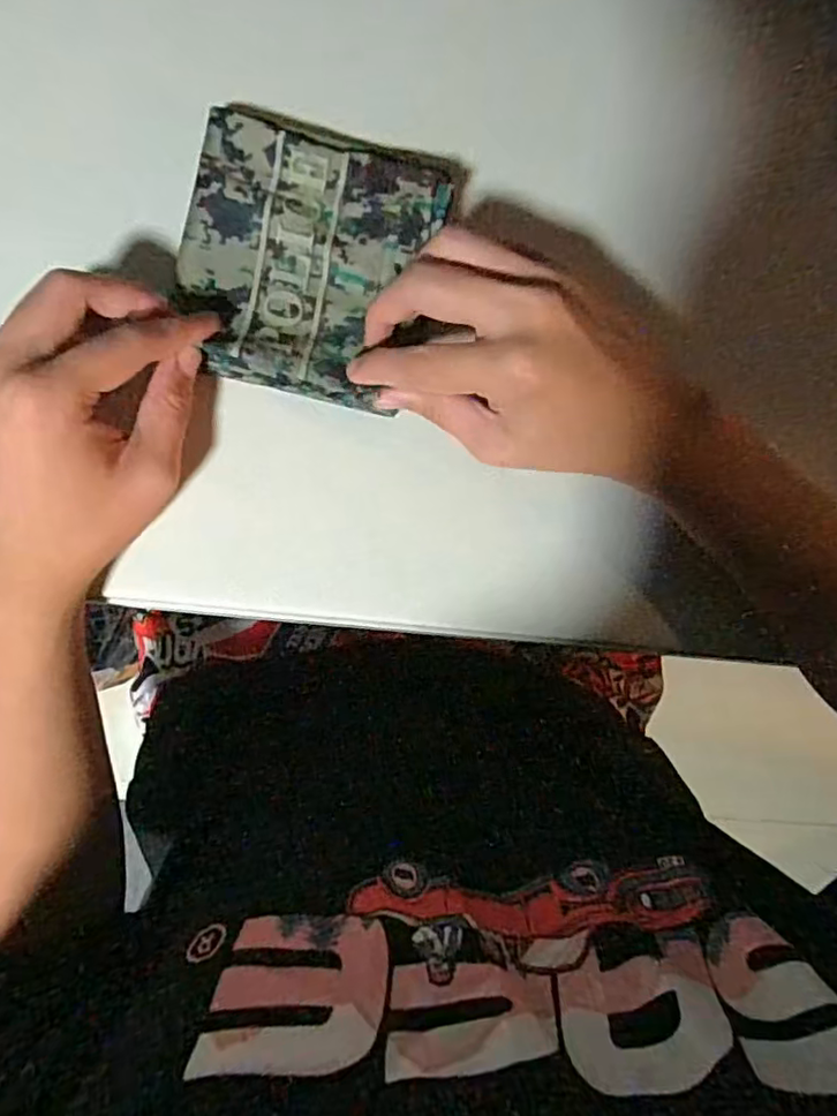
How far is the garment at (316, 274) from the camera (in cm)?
31.4
